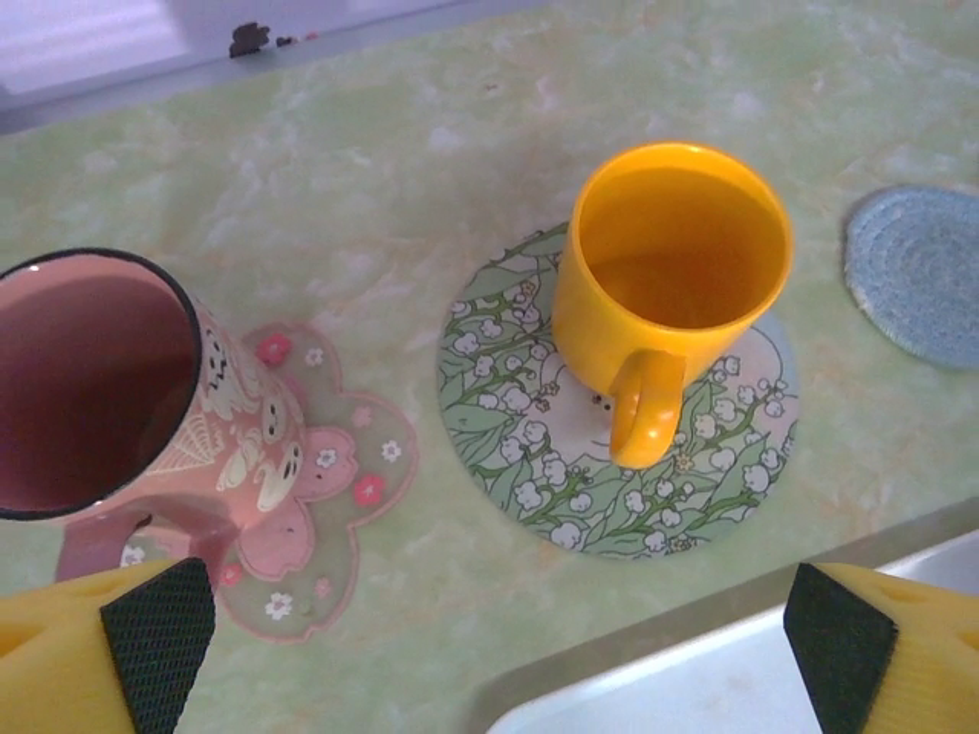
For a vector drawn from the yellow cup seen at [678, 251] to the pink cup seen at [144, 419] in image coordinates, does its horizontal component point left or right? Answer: left
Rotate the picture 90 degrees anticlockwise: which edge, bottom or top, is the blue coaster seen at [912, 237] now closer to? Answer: top
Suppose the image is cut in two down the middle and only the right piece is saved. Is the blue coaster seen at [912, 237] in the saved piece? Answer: yes
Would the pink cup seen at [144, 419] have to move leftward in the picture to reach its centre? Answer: no
